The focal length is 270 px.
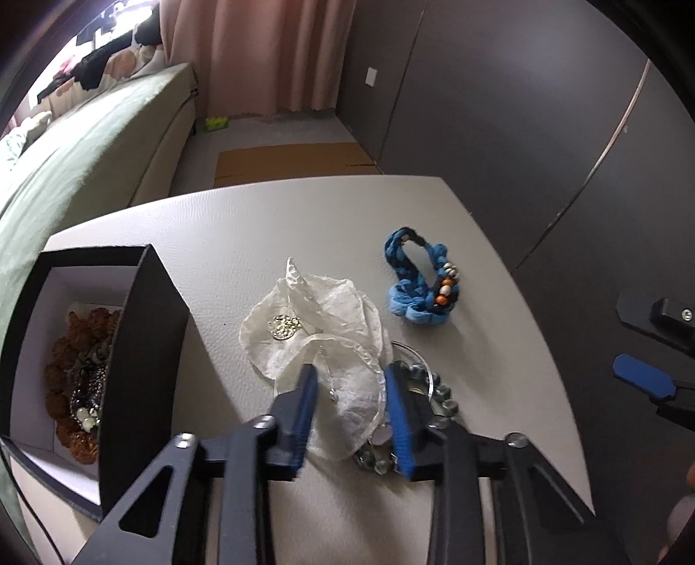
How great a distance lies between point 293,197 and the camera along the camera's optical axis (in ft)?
0.662

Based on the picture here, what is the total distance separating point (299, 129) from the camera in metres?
1.176

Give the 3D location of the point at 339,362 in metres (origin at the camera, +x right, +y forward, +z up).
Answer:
(-0.005, 0.124, -0.029)

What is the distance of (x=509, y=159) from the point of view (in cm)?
46.1

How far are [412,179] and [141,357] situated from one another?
25.8cm

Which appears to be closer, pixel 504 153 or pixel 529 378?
pixel 529 378

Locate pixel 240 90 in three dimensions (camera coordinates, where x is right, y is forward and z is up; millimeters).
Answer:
(-569, 992, 1110)

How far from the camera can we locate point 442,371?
0.476ft

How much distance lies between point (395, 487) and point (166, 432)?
118 mm

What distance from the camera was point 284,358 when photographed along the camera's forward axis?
0.133 metres

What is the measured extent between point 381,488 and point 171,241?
206 mm

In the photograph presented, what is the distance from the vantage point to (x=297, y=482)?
0.342ft

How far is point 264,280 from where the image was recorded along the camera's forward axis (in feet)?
0.520

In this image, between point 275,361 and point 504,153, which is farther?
point 504,153

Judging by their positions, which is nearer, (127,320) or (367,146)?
(127,320)

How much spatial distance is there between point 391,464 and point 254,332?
0.327 ft

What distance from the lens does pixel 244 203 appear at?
0.191m

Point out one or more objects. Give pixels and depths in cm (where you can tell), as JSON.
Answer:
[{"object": "blue braided bracelet", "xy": [424, 282]}, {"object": "white table", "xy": [500, 391], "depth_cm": 14.1}, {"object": "black box", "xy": [143, 325], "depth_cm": 8.8}, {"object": "small gold charm", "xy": [285, 326], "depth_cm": 14.4}, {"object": "sheer white pouch", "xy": [313, 330], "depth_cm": 13.2}, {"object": "bead bracelet", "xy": [435, 400]}]
